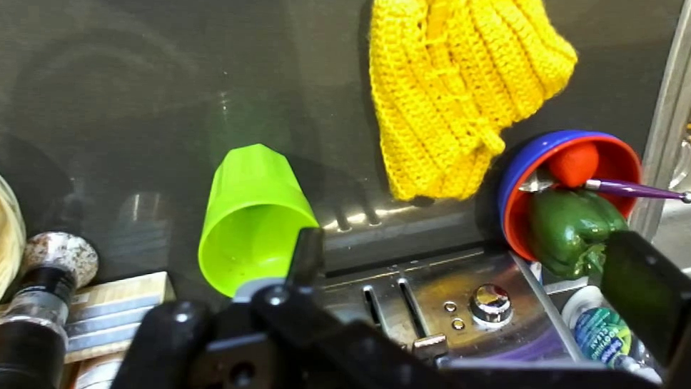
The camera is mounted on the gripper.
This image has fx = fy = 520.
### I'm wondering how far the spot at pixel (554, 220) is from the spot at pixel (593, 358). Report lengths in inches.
About 9.1 in

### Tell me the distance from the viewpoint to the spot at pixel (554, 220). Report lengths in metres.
About 0.471 m

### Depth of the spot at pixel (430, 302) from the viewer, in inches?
About 18.4 in

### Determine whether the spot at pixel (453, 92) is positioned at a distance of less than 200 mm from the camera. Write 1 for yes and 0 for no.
0

